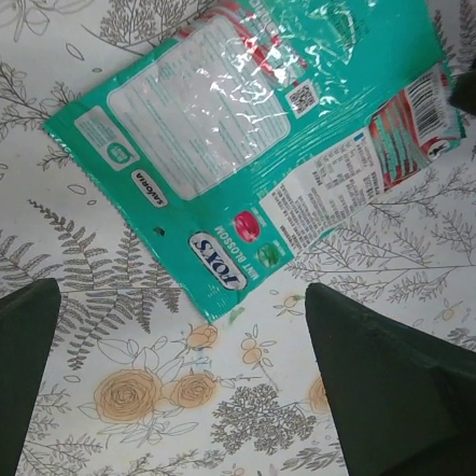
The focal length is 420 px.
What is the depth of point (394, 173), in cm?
21.6
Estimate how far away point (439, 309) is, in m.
0.297
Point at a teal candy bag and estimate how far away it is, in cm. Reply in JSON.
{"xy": [294, 103], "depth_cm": 17.9}
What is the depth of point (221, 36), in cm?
16.6
